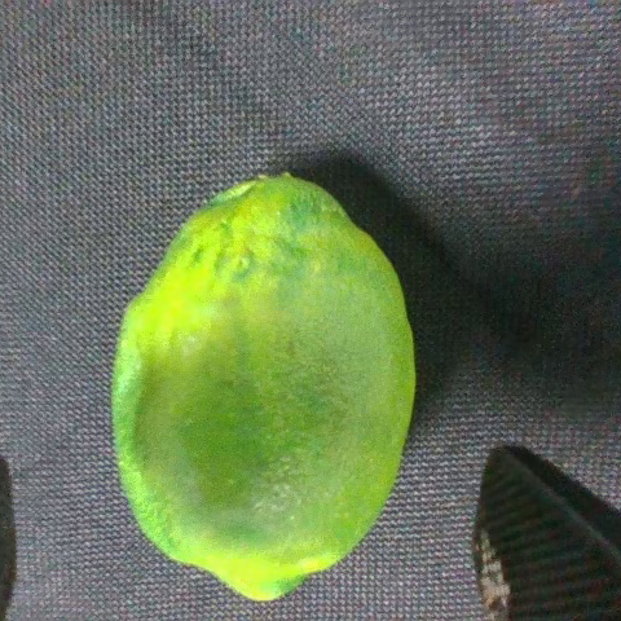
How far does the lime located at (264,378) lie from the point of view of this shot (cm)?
14 cm from the camera.
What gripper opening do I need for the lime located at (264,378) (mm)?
Something like 61 mm.
